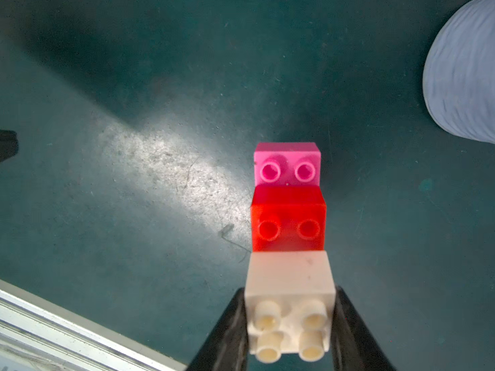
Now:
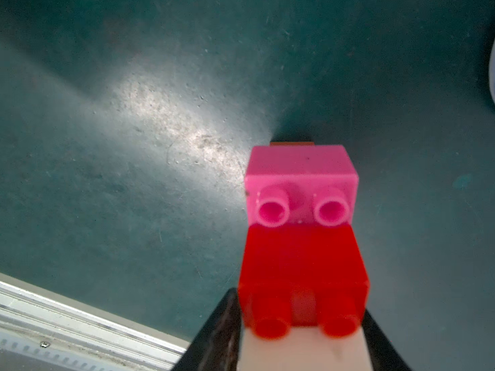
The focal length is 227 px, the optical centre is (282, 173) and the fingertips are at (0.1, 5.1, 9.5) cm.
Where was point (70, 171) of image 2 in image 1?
[110, 190]
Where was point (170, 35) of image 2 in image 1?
[197, 85]
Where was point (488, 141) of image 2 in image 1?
[438, 151]
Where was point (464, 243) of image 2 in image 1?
[440, 242]
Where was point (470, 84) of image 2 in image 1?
[414, 108]
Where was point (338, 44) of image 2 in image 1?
[314, 85]
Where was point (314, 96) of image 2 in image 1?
[300, 122]
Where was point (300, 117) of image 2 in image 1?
[290, 138]
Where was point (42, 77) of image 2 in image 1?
[102, 118]
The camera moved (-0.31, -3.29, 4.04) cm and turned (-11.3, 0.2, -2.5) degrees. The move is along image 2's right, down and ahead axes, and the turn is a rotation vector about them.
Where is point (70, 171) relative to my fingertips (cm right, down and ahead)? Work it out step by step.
Match in image 1: (110, 190)
Lens distortion: small
With the camera's turn undone = (110, 190) rotated by (11.3, -0.2, 2.5) degrees = (108, 137)
Shift in x = 108 - 70 = 38 px
Pixels from centre = 108 - 282 = -174 px
Depth = (focal length * move right - pixels from centre * move ahead) / shift = (227 * (-0.31) - (-174) * 4.04) / 38 = (-70.37 - (-702.96)) / 38 = 632.59 / 38 = 16.6 cm
Right of the camera = (x - centre x) * depth / focal length = (70 - 282) * 16.6 / 227 = -15.5 cm
Down from the camera = (y - centre y) * depth / focal length = (171 - 173) * 16.6 / 227 = -0.1 cm
Offset = (right, down, depth) - fingertips = (-15.5, -0.1, 16.6) - (0.1, 5.1, 9.5) = (-15.6, -5.2, 7.1) cm
Between the fingers? no
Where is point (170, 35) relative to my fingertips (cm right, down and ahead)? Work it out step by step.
Match in image 1: (197, 85)
Lens distortion: small
With the camera's turn undone = (197, 85) rotated by (11.3, -0.2, 2.5) degrees = (192, 24)
Shift in x = 192 - 170 = 22 px
Pixels from centre = 192 - 282 = -90 px
Depth = (focal length * move right - pixels from centre * move ahead) / shift = (227 * (-0.31) - (-90) * 4.04) / 22 = (-70.37 - (-363.6)) / 22 = 293.23 / 22 = 13.3 cm
Right of the camera ≈ -6.7 cm
Down from the camera ≈ -7.5 cm
Offset = (right, down, depth) - fingertips = (-6.7, -7.5, 13.3) - (0.1, 5.1, 9.5) = (-6.8, -12.6, 3.8) cm
Between the fingers? no
